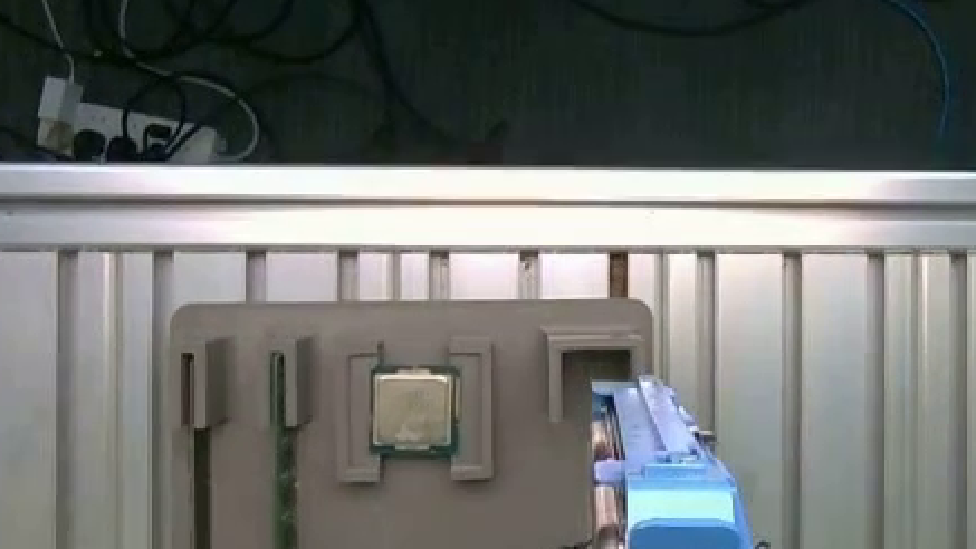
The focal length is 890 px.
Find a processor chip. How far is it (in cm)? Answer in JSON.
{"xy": [414, 400], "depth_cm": 36.9}
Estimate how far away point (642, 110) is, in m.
1.22
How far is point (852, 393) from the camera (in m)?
0.40
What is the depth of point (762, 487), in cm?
40.0
